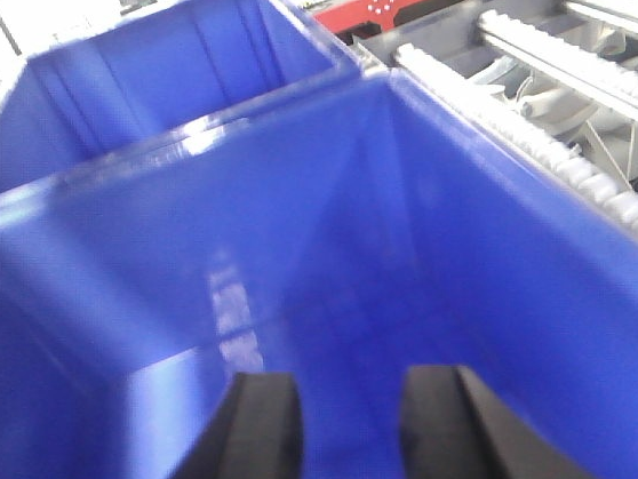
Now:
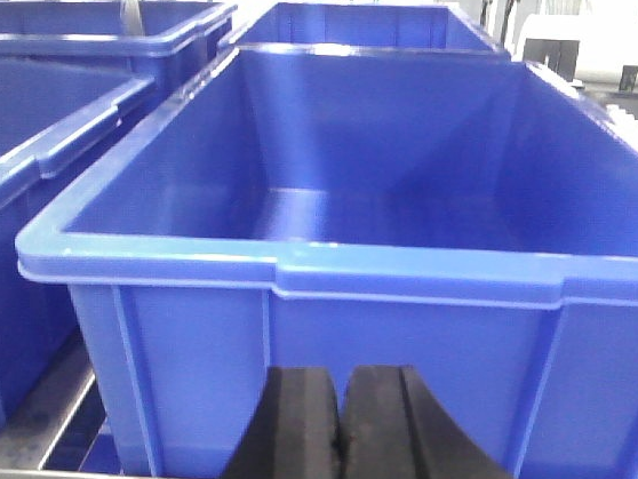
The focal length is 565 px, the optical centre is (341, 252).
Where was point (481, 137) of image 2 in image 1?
[368, 196]
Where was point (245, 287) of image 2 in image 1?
out of view
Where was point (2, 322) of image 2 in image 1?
out of view
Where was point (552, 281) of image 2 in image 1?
out of view
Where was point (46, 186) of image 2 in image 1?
out of view
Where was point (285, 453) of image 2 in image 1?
on the gripper
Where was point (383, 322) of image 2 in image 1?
out of view
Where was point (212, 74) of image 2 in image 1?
out of view
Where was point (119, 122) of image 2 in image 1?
out of view
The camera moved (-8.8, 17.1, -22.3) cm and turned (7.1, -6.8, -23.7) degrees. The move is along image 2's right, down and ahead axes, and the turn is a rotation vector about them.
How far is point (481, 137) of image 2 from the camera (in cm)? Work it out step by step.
In image 1: (368, 196)
Lens distortion: small
Without the rotation = (368, 196) rotated by (-7.1, 6.8, 23.7) degrees = (440, 294)
Parallax in y = 294 − 137 = 157 px
Pixels from centre = 294 − 252 = 42 px
Depth = (focal length × move down − pixels from centre × move ahead) ÷ parallax = (565 × 17.1 − 42 × (-22.3)) ÷ 157 = (9661.5 − (-936.6)) ÷ 157 = 10598.1 ÷ 157 = 67.5 cm
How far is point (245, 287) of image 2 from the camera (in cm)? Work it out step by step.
In image 1: out of view, so can't triangulate
Depth ≈ 25.6 cm
